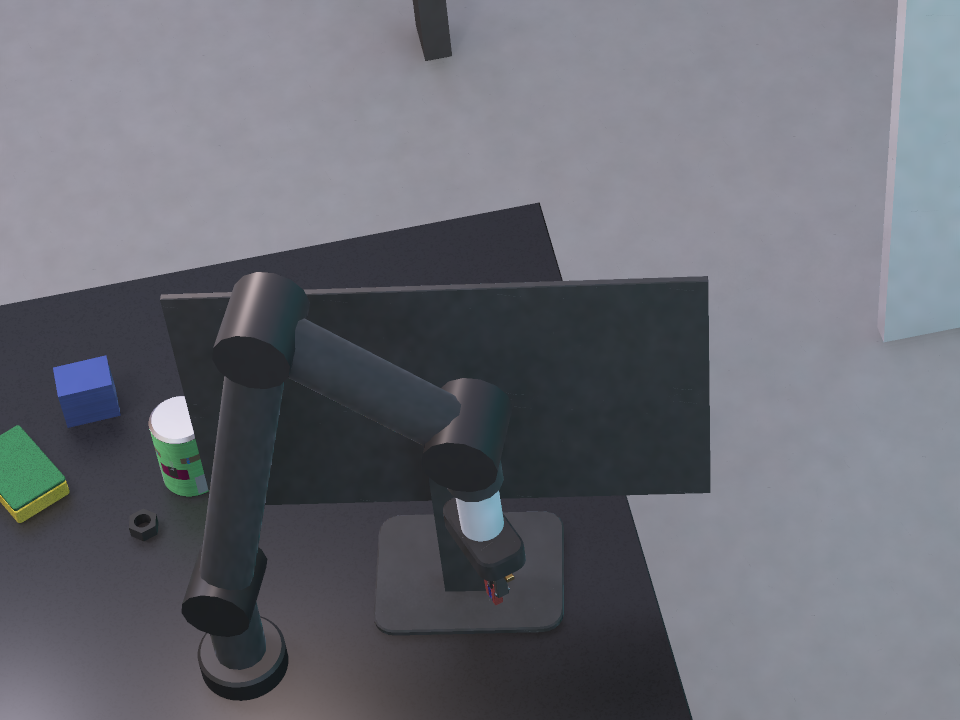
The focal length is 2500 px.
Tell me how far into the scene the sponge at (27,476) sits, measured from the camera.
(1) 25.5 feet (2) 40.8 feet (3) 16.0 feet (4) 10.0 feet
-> 4
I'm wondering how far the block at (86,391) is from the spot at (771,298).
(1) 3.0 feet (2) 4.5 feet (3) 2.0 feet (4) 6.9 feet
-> 2
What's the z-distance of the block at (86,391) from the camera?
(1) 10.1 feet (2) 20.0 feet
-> 1
